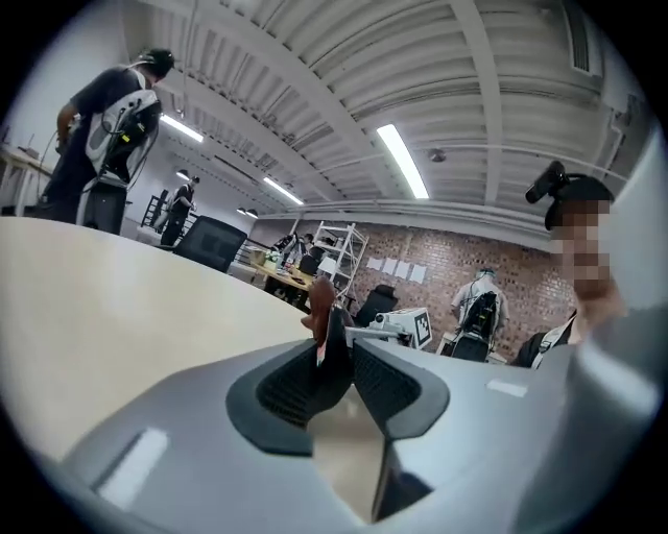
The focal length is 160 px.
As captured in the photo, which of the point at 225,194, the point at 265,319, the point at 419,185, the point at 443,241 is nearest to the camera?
the point at 265,319

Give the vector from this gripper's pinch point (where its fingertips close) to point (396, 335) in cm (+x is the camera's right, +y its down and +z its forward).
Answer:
(9.6, 6.5, 12.3)

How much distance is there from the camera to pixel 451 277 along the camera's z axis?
6.928ft

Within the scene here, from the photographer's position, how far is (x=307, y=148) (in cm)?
273.7

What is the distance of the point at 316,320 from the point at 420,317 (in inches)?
7.47

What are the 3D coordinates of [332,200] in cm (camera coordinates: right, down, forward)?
(-0.2, -161.4, 388.4)

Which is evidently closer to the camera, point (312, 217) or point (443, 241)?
point (443, 241)

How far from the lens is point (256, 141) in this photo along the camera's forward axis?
7.831 ft

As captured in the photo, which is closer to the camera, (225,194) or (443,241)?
(443,241)

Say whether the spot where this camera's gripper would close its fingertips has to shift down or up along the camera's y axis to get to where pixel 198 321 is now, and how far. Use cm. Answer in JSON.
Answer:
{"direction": "down", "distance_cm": 6.9}

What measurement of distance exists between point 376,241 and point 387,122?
85.72 inches

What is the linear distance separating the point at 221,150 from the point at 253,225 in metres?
2.567

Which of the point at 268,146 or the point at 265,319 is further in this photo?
the point at 268,146

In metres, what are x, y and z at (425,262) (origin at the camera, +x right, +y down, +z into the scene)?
(1.593, -0.014, 2.465)

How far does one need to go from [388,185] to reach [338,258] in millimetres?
1707

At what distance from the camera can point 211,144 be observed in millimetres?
2977

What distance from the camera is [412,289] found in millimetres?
2437

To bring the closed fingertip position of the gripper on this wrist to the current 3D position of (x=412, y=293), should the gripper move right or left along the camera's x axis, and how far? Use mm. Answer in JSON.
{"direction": "right", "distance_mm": 1324}

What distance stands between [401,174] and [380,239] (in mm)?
1333

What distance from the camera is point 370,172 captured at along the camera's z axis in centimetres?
241.6

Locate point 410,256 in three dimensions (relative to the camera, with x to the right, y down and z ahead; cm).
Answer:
(141.9, -12.9, 267.1)

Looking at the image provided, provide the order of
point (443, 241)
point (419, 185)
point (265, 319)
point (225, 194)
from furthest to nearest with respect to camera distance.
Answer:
point (225, 194) > point (443, 241) > point (419, 185) > point (265, 319)

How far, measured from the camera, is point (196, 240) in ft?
3.175

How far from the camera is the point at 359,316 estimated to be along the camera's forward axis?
93.56 inches

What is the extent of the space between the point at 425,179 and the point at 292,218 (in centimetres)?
369.5

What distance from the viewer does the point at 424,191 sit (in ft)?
6.059

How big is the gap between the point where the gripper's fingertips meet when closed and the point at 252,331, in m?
0.323
